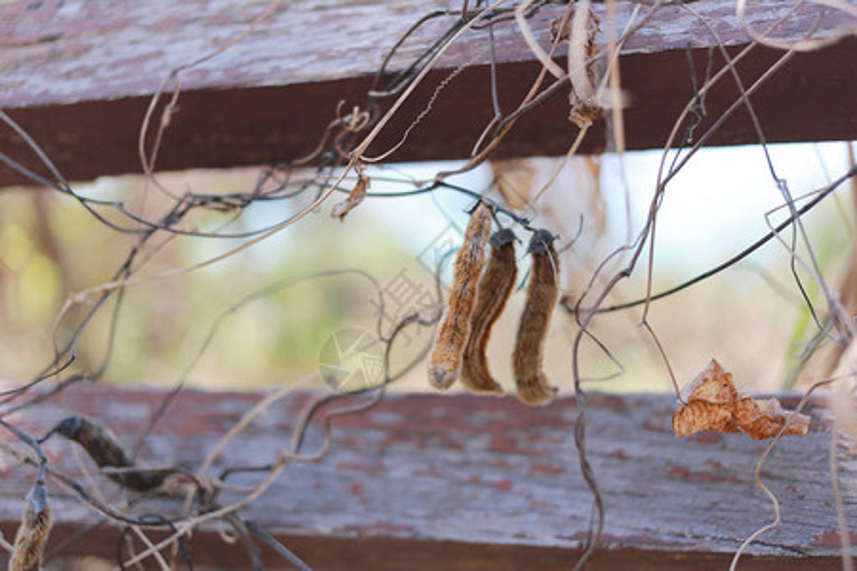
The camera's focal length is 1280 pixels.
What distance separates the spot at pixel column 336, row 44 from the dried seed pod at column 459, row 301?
Roughly 9.3 centimetres in a straight line.

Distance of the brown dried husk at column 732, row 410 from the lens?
That's 36.8 centimetres.

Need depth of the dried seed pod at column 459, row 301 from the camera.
Depth: 37.3 centimetres.

